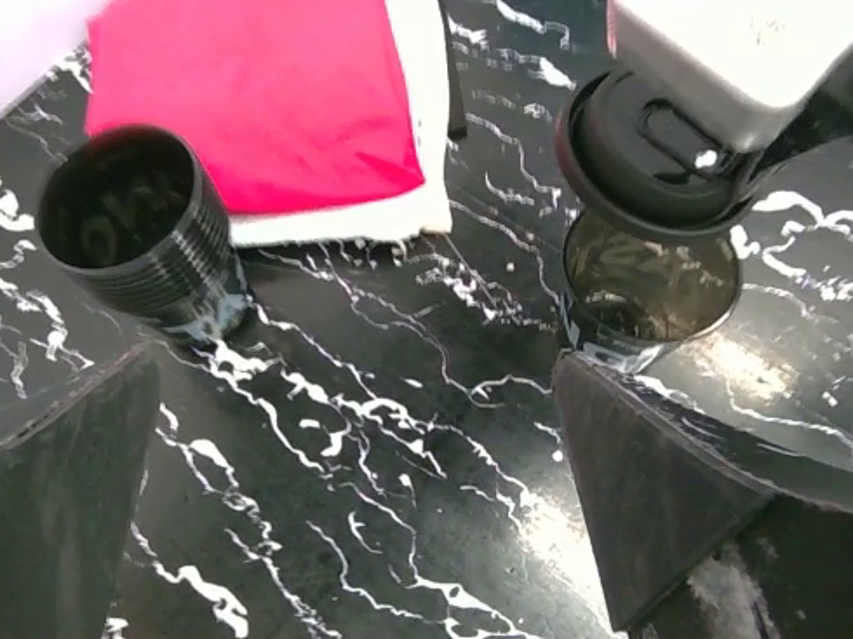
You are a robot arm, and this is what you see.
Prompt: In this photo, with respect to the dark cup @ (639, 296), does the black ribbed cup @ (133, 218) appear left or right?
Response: left

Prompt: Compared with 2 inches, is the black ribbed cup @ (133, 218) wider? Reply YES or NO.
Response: YES

